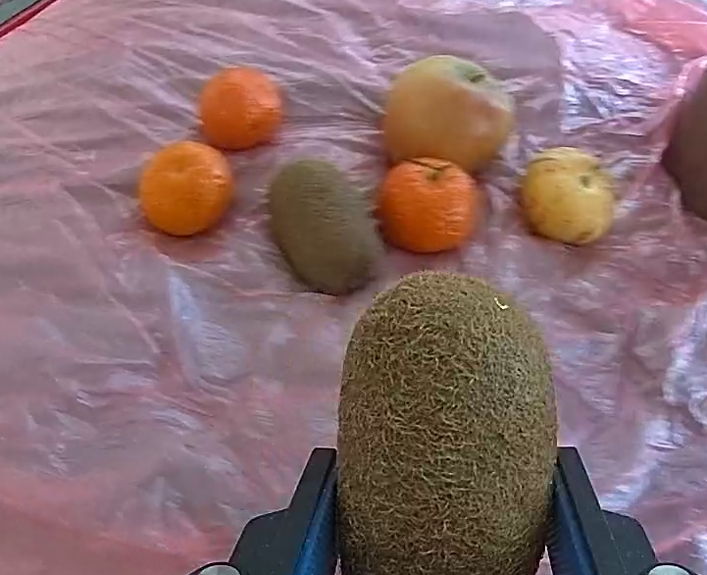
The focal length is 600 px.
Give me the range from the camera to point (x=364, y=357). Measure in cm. 11.0 centimeters.
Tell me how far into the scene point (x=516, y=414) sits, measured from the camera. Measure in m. 0.101 meters.
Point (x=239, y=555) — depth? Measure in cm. 8.6 centimeters.
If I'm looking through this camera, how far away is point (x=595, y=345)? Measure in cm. 25.3 centimeters.
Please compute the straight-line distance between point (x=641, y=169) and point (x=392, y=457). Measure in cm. 31.3 centimeters.
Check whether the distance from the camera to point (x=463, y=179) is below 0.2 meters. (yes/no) No.
